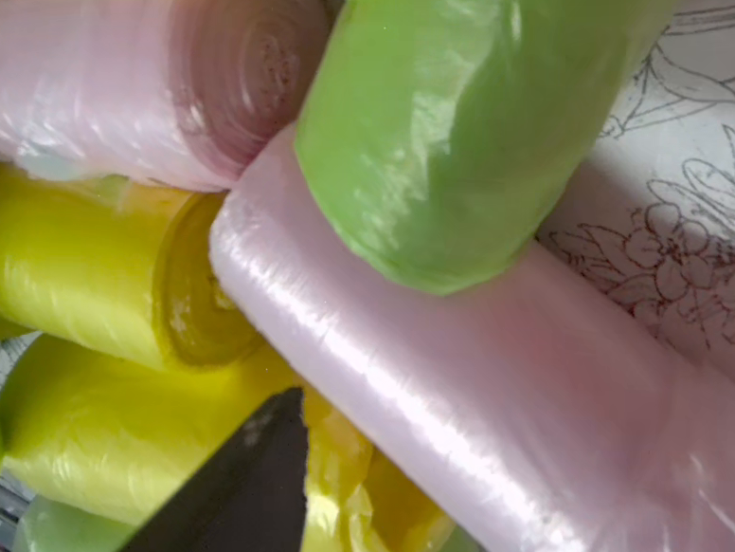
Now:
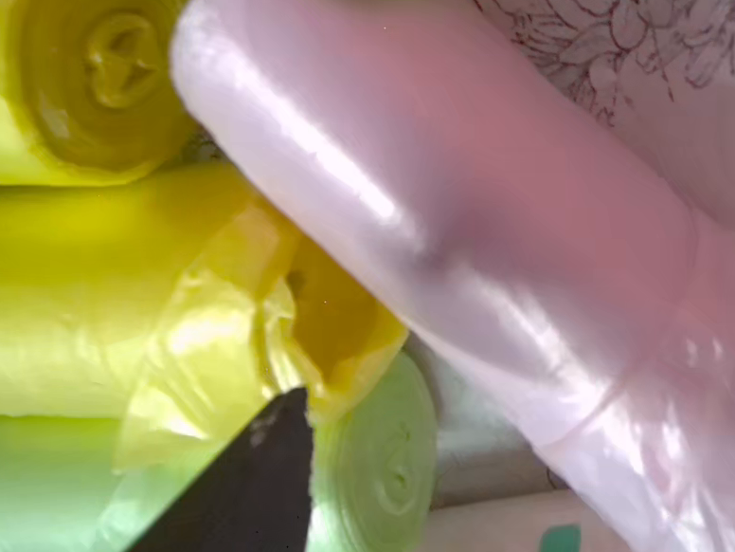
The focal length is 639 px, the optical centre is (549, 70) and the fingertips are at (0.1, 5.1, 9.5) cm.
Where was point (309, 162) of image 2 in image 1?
[373, 393]
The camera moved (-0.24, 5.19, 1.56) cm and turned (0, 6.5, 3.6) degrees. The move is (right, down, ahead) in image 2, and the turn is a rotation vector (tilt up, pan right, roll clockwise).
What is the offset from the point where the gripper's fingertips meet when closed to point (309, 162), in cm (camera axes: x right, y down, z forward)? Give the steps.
In image 1: (373, 393)
Lens distortion: small
With the camera's turn undone = (373, 393) rotated by (0, -6.5, -3.6) degrees = (314, 418)
Shift in y = 418 − 162 = 256 px
Pixels from centre = 418 − 70 = 348 px
Depth = (focal length × move down − pixels from centre × move ahead) / shift = (639 × 5.19 − 348 × 1.56) / 256 = (3316.41 − 542.88) / 256 = 2773.53 / 256 = 10.8 cm
Right of the camera = (x − centre x) × depth / focal length = (309 − 549) × 10.8 / 639 = -4.1 cm
Down from the camera = (y − centre y) × depth / focal length = (162 − 70) × 10.8 / 639 = 1.6 cm
From the fingertips = (right, down, depth) − fingertips = (-4.1, 1.6, 10.8) − (0.1, 5.1, 9.5) = (-4.2, -3.5, 1.3) cm
Between the fingers? no
